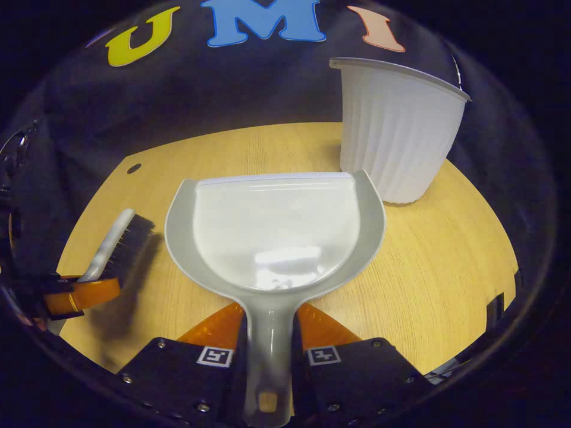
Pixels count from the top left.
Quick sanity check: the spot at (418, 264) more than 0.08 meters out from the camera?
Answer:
Yep.
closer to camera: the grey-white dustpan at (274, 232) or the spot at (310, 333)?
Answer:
The spot at (310, 333).
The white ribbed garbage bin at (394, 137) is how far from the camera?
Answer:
Approx. 0.175 meters.
